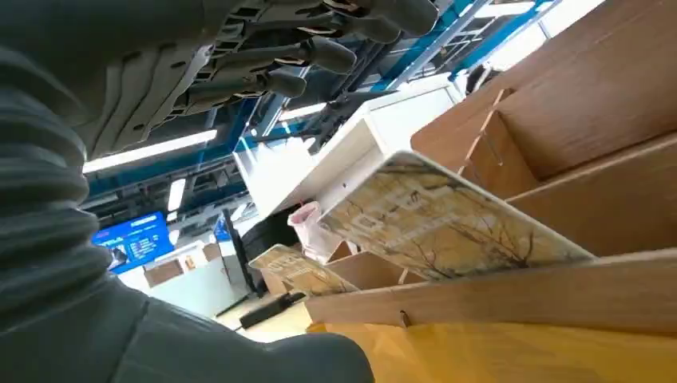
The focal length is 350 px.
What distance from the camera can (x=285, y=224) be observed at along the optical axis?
1.06 metres

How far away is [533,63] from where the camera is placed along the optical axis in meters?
0.20

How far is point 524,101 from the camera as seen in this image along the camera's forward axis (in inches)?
7.92

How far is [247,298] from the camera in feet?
4.50

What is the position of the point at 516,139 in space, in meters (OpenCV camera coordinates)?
(0.105, -0.036, 0.212)

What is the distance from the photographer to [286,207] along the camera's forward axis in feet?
3.46

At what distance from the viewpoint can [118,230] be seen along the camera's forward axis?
14.217 feet

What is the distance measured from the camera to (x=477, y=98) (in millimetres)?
238

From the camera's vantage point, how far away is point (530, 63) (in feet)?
0.67

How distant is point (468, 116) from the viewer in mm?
244
